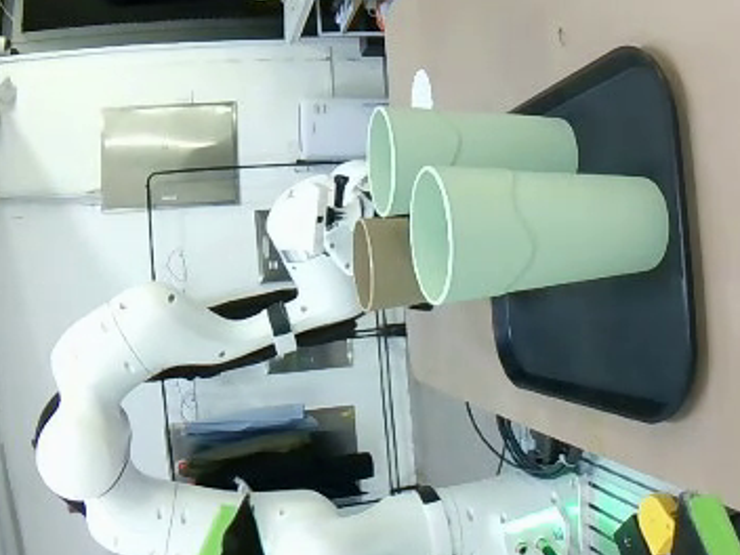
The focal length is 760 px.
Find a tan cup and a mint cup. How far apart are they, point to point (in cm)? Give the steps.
Tan cup: pixel (385, 272), depth ≈ 66.4 cm
Mint cup: pixel (408, 137), depth ≈ 54.8 cm
Offset in the image plane ≈ 9.8 cm
Depth offset = 66.4 - 54.8 = 11.6 cm
Total distance = √(offset in the image plane² + depth offset²) = √(9.8² + 11.6²) = 15.2 cm
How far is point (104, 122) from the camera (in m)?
3.929
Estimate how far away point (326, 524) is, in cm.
90.2
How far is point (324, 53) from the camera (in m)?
4.282
